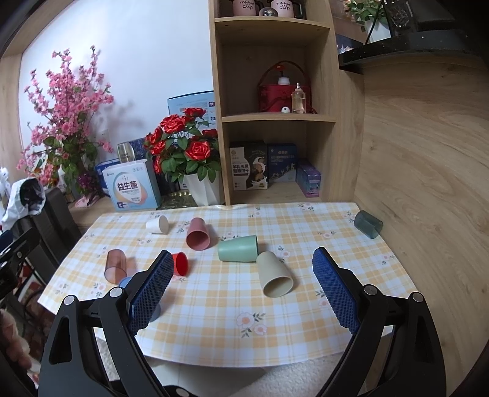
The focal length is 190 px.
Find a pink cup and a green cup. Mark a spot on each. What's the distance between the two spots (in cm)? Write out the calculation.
Pink cup: at (201, 242), depth ≈ 59.0 cm
Green cup: at (240, 248), depth ≈ 48.6 cm
Offset across the image ≈ 12.6 cm
Depth offset = 59.0 - 48.6 = 10.4 cm
Total distance = √(offset across the image² + depth offset²) = √(12.6² + 10.4²) = 16.3 cm
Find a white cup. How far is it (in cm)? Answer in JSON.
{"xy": [158, 225], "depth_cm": 60.8}
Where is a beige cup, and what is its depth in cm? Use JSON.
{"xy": [275, 277], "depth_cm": 37.5}
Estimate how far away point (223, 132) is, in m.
0.627
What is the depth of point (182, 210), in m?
0.781
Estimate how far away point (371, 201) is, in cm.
59.9
